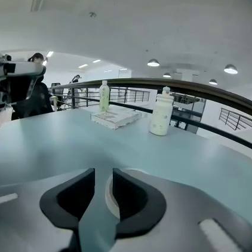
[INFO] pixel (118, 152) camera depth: 27.0 centimeters
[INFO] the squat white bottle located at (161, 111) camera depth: 36.8 centimeters
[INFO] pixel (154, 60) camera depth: 334.3 centimeters
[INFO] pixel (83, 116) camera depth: 52.2 centimeters
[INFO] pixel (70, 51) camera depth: 215.4 centimeters
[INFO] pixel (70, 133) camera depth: 32.2 centimeters
